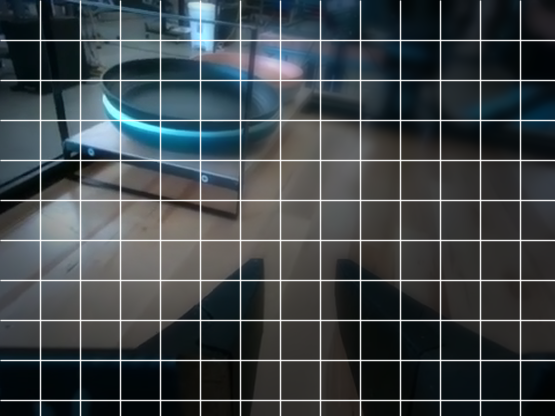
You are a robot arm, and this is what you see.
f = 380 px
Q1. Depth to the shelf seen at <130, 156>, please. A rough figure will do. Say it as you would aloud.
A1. fifteen inches

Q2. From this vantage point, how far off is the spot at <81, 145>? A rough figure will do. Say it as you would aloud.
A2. fifteen inches

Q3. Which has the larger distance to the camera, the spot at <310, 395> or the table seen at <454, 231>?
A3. the table seen at <454, 231>

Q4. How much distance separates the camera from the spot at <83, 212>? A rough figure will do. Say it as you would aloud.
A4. fourteen inches

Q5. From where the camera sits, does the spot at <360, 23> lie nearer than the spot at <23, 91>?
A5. yes

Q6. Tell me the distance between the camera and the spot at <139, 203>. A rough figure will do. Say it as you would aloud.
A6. sixteen inches

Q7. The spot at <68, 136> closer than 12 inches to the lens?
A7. no

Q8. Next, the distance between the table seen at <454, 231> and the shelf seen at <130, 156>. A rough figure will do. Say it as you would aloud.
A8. fourteen inches

